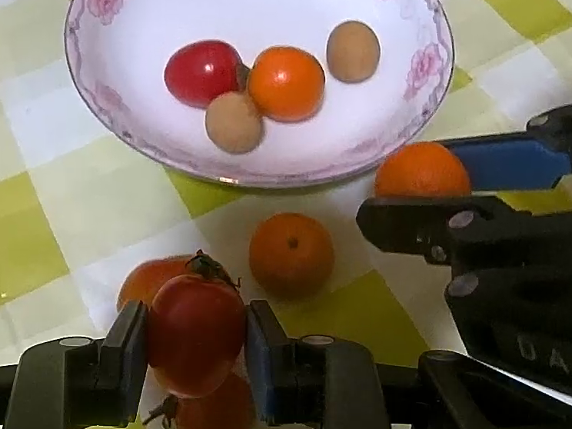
If a horizontal line swept down the image from its top edge, which would it touch first, the loose mandarin at column 290, row 254 or the red tomato at column 197, row 335?
the loose mandarin
For a loop over y counting down from height-1 in top-left-origin pixel coordinates, which is reached first, the red tomato at column 197, row 335 or the loose mandarin at column 290, row 254?
the red tomato
An arm moving in from the image's right side grabs the first object it reaches horizontally. Which is it, the loose mandarin at column 290, row 254 or the red tomato at column 197, row 335?
the loose mandarin
Would it be accurate to say the red tomato at column 197, row 335 is farther from the camera than the loose mandarin at column 290, row 254?
no
Spin the picture half a turn in its own plane. Which side of the loose mandarin at column 290, row 254 is the red tomato at column 197, row 335 on then, right or left?
right
If the camera's view of one object were obstructed by the other after lining them up, which would be doing the obstructing, the red tomato at column 197, row 335 or the loose mandarin at column 290, row 254?
the red tomato
